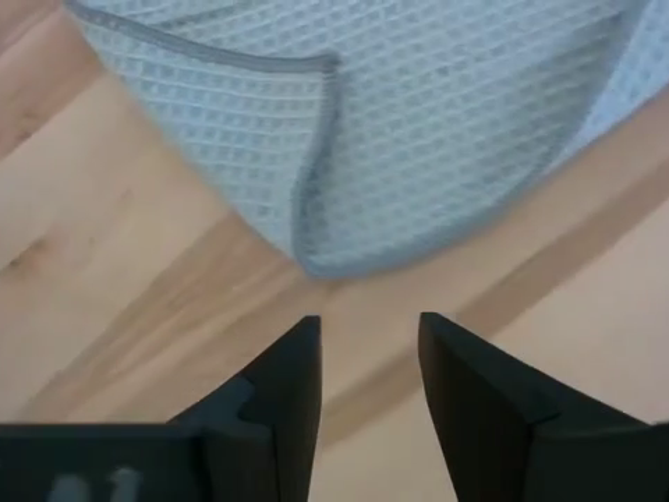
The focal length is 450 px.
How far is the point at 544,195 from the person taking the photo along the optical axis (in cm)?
17.6

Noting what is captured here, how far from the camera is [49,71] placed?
215mm

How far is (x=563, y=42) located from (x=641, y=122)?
43 mm

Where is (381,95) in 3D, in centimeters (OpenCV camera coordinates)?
(1.9, -6.5, 18.9)

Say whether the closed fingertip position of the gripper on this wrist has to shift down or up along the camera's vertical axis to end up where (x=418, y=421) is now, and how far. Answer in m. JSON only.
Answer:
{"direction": "down", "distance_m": 0.046}

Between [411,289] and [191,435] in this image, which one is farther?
[411,289]

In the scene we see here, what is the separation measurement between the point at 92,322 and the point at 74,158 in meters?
0.077

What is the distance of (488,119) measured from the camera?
0.181 metres

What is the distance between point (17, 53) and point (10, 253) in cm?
9.9

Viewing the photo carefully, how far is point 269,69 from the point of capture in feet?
0.648

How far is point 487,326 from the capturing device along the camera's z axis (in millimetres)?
175

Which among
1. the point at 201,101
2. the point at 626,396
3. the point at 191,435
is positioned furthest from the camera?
the point at 201,101

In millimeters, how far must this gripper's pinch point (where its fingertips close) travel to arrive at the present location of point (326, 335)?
77

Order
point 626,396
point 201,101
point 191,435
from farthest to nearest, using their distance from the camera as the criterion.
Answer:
point 201,101 > point 626,396 > point 191,435

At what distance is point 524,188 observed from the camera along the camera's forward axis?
0.177m

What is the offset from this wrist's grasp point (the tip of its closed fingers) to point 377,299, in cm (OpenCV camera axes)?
(0.9, -0.1, 7.3)

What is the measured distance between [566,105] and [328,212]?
10.3cm

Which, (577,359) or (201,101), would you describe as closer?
(577,359)

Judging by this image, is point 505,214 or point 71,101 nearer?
point 505,214

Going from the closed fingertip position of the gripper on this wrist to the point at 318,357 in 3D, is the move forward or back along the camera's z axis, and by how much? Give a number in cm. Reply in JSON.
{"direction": "back", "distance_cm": 1.9}

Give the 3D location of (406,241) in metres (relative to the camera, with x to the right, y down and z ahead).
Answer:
(0.029, -0.004, 0.182)

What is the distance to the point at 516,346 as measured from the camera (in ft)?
0.567

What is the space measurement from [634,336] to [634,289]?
0.017m

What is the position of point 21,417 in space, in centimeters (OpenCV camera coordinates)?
(-14.3, 7.6, 20.1)

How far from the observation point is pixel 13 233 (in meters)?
0.210

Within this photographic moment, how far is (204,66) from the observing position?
195 mm

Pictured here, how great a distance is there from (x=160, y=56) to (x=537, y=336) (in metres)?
0.191
